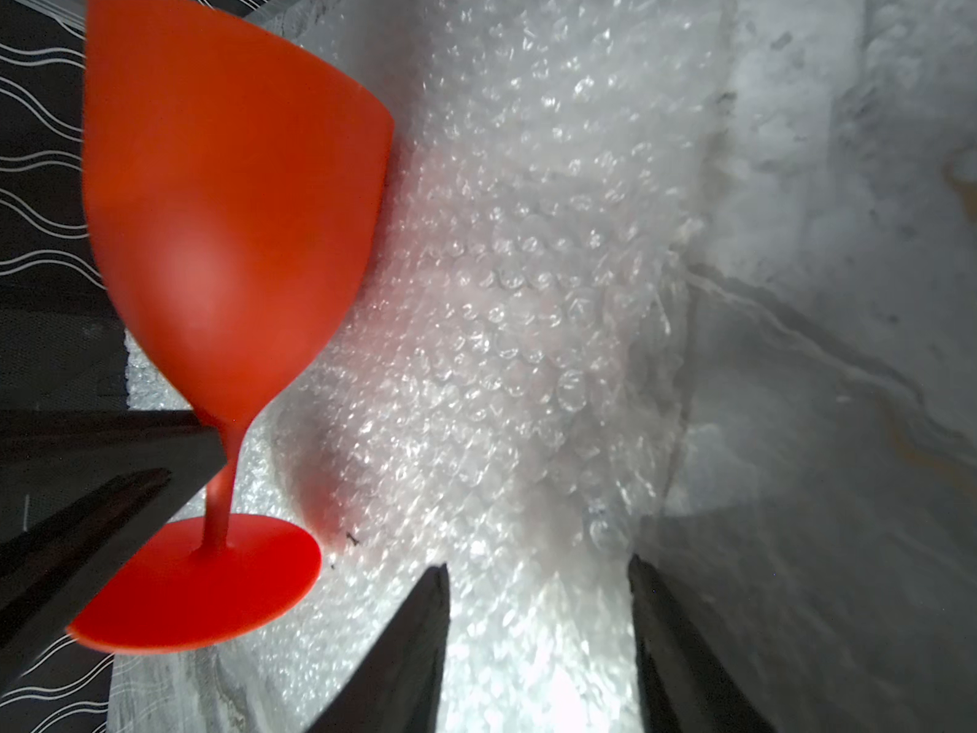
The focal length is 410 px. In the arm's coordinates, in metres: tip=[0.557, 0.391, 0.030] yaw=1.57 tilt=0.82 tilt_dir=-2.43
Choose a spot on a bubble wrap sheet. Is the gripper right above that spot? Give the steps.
Bubble wrap sheet: pixel (469, 439)
Spot straight below the gripper: (577, 576)
Gap right in the image: about -0.039 m
Gap up in the image: about 0.030 m
Image right, in the arm's axes = (cos(yaw), sin(yaw)) = (cos(1.57), sin(1.57)) = (0.001, 1.000)
Image up, in the arm's axes = (-sin(yaw), cos(yaw)) = (-1.000, 0.001)
Move = gap right * image right + gap up * image up = -0.039 * (0.001, 1.000) + 0.030 * (-1.000, 0.001) = (-0.030, -0.039) m
New position = tip + move = (0.557, 0.391) + (-0.030, -0.039) = (0.527, 0.352) m
Distance to move = sqrt((-0.030)^2 + (-0.039)^2) = 0.049 m
Lined up (within 0.02 m)? 0.049 >= 0.02, so no
